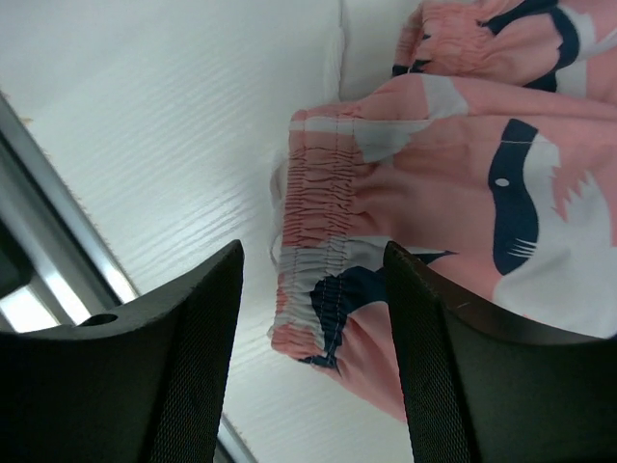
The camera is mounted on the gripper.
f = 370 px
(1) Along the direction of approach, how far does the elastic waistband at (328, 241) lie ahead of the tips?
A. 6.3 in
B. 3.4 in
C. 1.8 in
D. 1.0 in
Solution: D
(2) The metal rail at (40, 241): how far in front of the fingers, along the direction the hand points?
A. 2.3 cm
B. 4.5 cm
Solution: B
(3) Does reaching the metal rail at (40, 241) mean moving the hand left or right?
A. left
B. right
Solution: A
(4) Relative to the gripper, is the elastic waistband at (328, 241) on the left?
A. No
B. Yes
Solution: A
